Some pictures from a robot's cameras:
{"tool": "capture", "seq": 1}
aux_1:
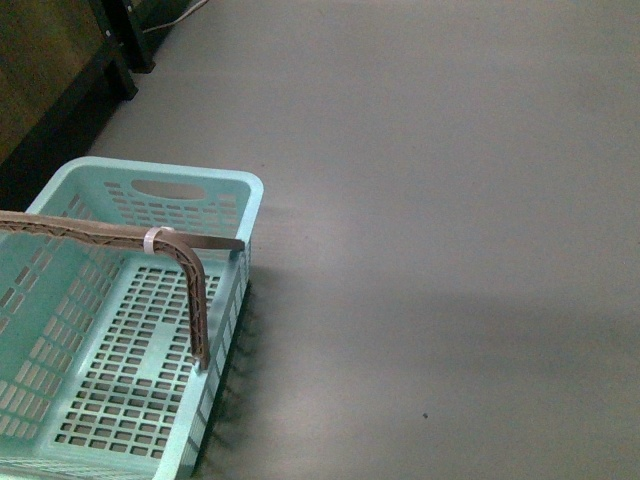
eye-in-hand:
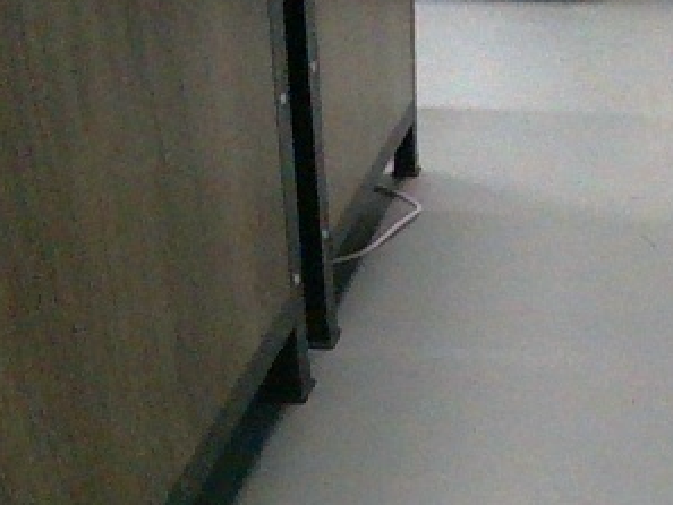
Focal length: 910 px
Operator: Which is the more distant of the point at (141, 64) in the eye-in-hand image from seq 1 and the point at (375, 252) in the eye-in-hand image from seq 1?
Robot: The point at (375, 252) in the eye-in-hand image from seq 1.
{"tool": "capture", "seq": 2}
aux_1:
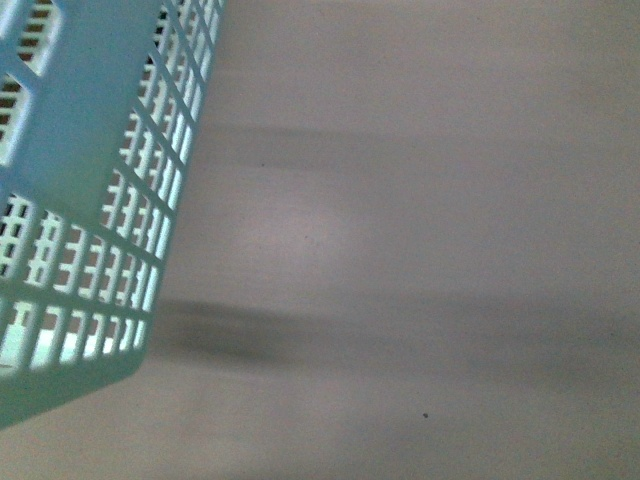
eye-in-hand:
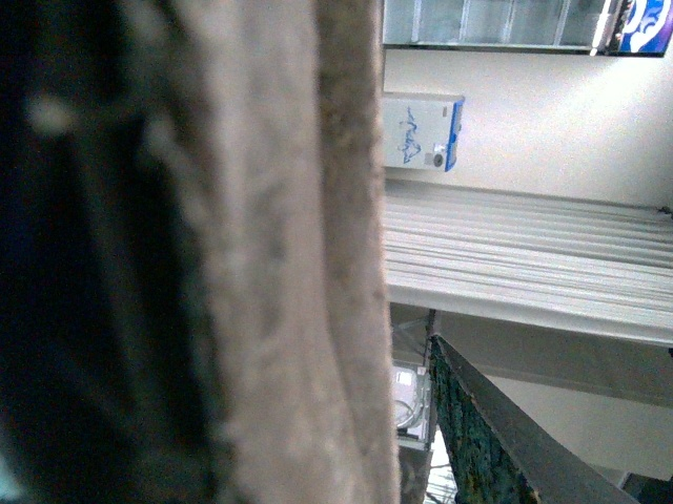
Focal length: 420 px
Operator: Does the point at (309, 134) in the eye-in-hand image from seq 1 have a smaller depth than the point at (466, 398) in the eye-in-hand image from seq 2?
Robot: No.
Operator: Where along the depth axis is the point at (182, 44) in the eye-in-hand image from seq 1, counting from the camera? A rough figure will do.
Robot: Roughly 29 in.
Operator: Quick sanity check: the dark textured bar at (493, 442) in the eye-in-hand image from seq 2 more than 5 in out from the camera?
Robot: No.
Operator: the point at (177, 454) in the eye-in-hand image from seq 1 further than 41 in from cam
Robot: No.
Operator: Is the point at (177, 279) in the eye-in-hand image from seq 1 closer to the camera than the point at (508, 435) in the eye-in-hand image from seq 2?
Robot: No.
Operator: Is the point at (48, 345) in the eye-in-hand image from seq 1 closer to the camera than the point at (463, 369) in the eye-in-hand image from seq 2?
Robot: No.
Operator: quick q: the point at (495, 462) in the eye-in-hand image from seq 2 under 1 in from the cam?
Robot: No.
